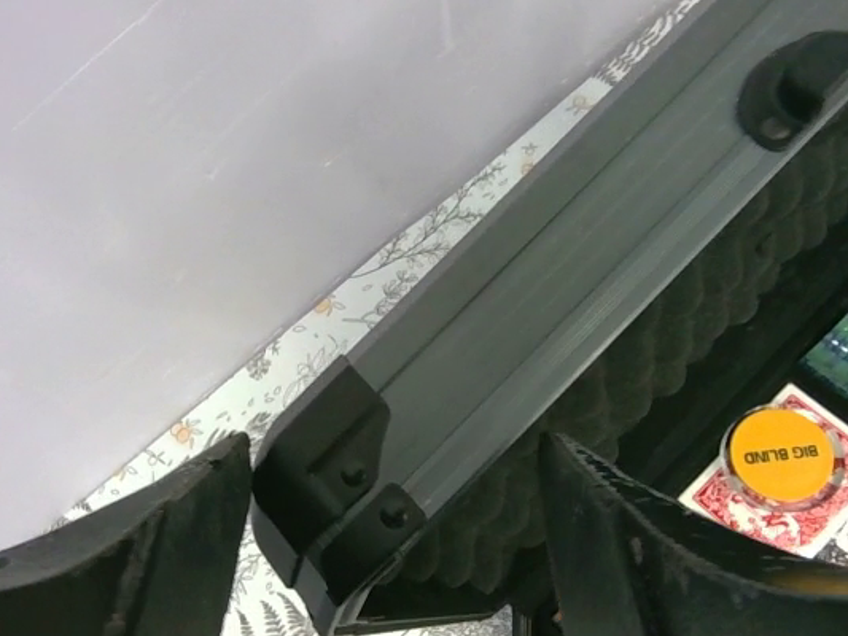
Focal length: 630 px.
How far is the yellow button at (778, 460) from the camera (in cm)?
32.9
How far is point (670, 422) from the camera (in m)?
0.317
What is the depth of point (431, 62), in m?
0.353
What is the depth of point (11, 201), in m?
0.258
